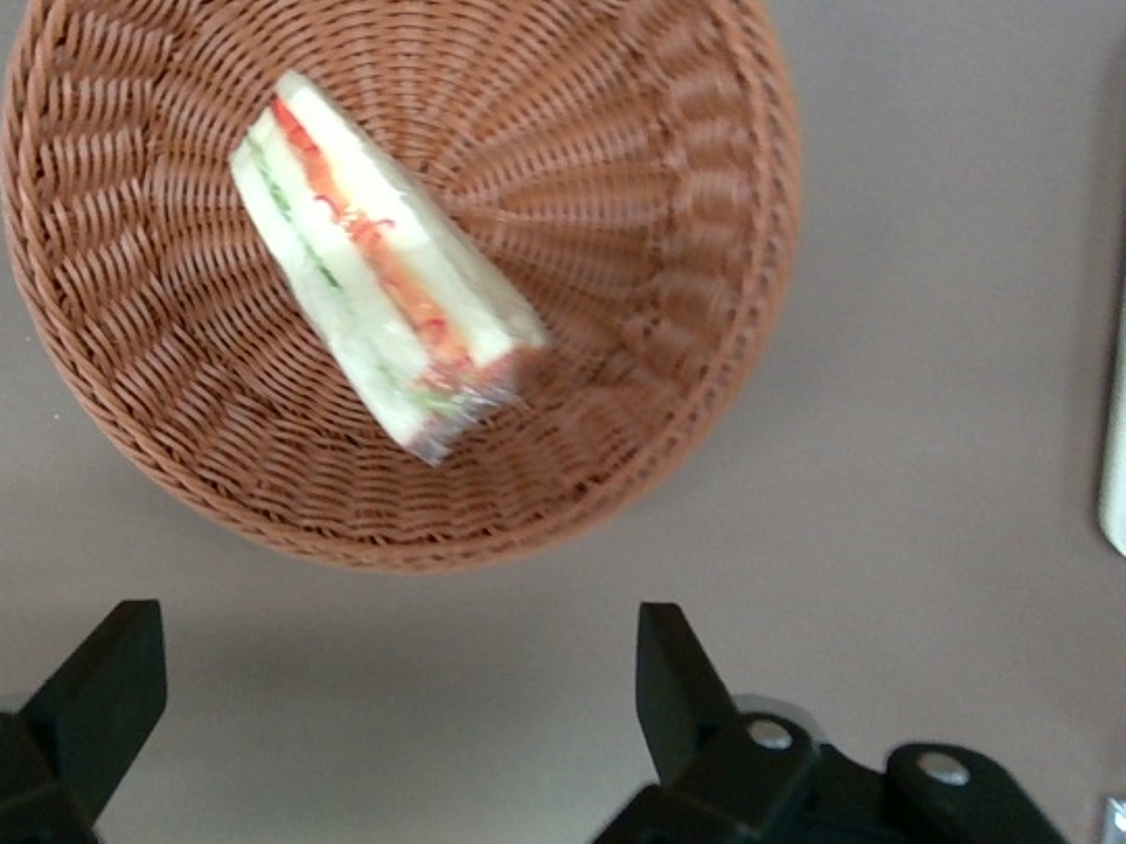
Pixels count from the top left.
> Is the horizontal gap from the sandwich to the left edge bigger than half the image width?
no
> Is the sandwich's pixel x-coordinate greater than half the image width?
no
